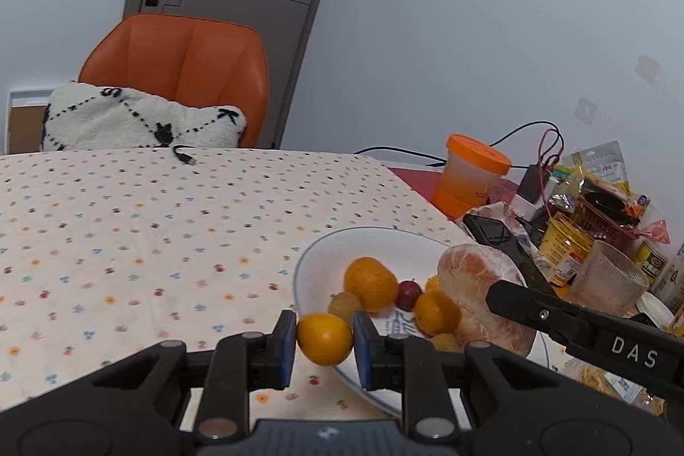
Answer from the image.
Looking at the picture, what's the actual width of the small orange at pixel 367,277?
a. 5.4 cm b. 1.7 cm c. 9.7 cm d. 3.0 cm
d
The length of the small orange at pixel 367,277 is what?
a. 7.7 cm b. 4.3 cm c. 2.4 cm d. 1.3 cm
b
